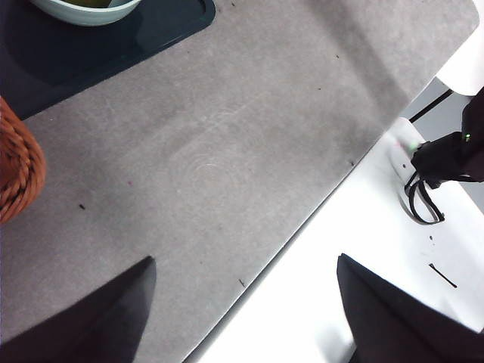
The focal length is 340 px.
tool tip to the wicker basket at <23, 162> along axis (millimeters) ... 104
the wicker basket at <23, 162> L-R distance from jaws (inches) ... left by 6
